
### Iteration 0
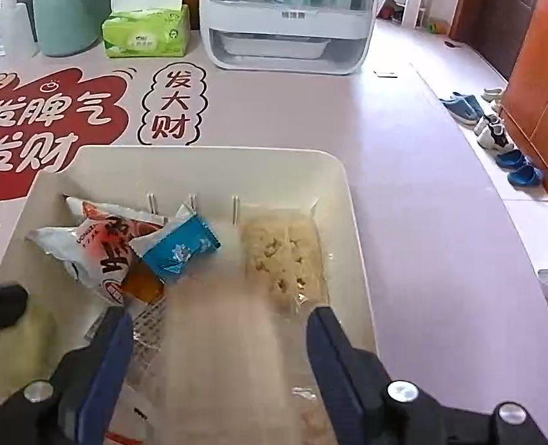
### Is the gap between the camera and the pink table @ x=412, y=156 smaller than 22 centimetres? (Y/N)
N

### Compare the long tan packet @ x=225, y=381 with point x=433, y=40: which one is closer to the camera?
The long tan packet @ x=225, y=381

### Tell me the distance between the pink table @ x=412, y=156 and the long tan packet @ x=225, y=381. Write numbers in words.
Thirty-seven centimetres

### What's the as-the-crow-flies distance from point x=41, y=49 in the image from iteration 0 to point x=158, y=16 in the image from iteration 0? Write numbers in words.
Twenty-three centimetres


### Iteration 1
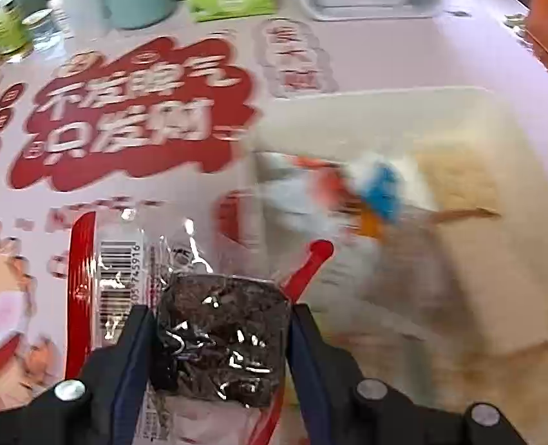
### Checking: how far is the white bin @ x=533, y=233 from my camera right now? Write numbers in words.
Twenty-eight centimetres

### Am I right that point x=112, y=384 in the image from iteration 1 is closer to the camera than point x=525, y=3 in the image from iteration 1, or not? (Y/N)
Y

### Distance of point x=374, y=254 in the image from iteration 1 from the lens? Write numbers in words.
Twenty-nine centimetres

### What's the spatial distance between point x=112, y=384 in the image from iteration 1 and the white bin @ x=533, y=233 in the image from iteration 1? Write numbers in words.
Thirty-three centimetres

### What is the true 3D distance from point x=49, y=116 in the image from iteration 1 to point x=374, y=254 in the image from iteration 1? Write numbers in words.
Forty-five centimetres

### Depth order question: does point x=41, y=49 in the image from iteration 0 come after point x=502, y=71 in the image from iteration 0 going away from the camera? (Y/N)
N

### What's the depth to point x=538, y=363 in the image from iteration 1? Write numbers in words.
Twenty-one centimetres

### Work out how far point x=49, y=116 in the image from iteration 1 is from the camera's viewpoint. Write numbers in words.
Forty-six centimetres

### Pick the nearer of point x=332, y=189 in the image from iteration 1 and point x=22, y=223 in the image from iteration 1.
Point x=332, y=189 in the image from iteration 1

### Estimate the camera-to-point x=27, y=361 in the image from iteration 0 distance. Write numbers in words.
Twenty-two centimetres

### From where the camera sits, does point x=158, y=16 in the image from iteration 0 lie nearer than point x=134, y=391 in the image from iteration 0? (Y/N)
N

